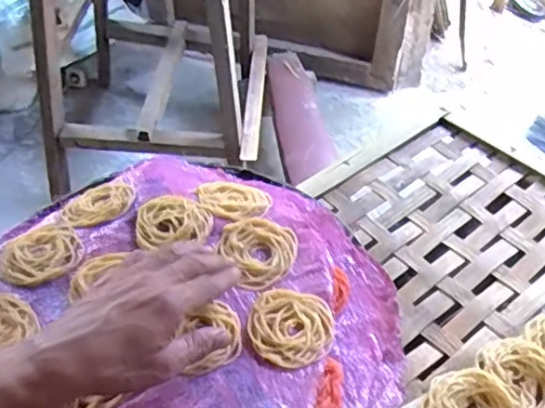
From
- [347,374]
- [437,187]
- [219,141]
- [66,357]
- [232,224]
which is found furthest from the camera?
[219,141]

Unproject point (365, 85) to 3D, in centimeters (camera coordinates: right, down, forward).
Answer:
(28.1, -35.4, 185.3)

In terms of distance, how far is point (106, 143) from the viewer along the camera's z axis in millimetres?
1458

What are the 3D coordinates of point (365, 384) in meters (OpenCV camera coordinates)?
(0.074, 0.143, 0.483)

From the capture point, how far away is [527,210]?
0.656 m

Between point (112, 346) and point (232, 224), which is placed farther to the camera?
point (232, 224)

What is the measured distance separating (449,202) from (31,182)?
1.300 meters

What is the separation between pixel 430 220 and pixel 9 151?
1437 millimetres

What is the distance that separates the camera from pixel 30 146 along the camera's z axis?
5.827ft

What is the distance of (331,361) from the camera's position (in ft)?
1.565

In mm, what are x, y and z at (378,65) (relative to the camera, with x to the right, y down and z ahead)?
(308, -403, 1800)

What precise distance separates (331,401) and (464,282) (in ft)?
0.683

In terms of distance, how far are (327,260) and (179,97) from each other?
4.426 ft

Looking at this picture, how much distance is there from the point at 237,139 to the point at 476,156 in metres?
0.711

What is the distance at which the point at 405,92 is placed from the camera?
74.83 inches

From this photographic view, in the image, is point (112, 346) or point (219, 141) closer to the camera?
point (112, 346)

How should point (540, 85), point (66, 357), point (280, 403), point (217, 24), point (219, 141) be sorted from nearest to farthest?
point (66, 357)
point (280, 403)
point (217, 24)
point (219, 141)
point (540, 85)

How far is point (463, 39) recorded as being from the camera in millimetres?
2078

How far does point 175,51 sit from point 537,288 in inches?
52.90

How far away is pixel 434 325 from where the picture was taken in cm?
56.4

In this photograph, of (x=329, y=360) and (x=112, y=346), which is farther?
(x=329, y=360)

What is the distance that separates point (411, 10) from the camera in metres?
1.673

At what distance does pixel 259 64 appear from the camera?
1691 mm
